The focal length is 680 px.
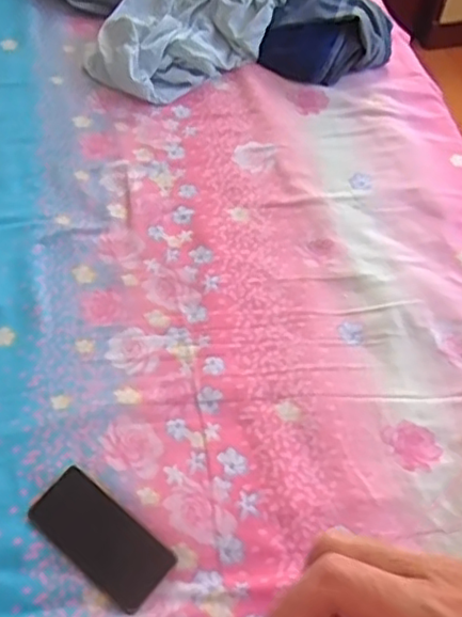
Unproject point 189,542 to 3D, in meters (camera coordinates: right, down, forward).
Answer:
(-0.045, 0.256, 0.727)

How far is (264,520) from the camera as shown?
0.746 meters

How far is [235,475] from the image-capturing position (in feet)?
2.533

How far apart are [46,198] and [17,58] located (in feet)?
1.261

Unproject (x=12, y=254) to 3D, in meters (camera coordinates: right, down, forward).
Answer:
(-0.310, -0.076, 0.954)

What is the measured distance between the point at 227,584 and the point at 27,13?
1.128 meters

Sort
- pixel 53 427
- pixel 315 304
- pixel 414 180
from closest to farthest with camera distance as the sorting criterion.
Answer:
pixel 53 427
pixel 315 304
pixel 414 180

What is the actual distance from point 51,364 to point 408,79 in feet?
2.745

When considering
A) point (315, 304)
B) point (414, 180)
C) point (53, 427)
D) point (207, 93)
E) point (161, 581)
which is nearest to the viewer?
point (161, 581)

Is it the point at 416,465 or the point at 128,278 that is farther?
the point at 128,278

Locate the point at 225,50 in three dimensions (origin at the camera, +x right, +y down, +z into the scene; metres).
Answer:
(-0.010, -0.453, 1.216)

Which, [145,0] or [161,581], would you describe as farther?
[145,0]

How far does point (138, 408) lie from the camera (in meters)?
0.817

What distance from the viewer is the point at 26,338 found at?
2.872 feet

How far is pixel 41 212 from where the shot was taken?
100.5cm

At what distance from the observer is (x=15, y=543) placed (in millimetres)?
720

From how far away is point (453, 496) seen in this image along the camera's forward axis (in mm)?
771

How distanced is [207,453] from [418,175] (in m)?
0.573

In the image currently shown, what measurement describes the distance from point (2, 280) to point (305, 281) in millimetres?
420

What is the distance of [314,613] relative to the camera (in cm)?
23.0

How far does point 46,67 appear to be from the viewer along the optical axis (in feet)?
4.065

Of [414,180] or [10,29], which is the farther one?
[10,29]

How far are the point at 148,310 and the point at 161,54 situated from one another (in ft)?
1.699
